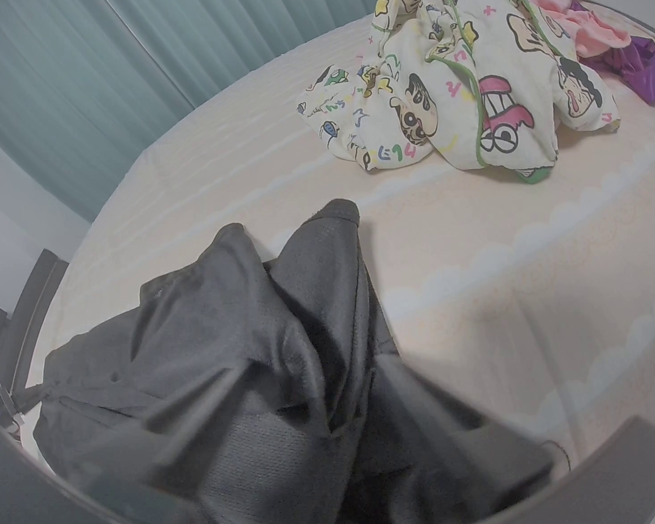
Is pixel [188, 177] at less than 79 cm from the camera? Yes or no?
yes
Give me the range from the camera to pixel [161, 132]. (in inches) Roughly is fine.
Around 47 in.
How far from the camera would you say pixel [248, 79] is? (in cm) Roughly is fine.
That's 70 cm.
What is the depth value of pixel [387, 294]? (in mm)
123 mm.
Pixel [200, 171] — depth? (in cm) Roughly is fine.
It's 33 cm away.
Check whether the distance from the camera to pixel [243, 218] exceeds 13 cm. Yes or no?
yes
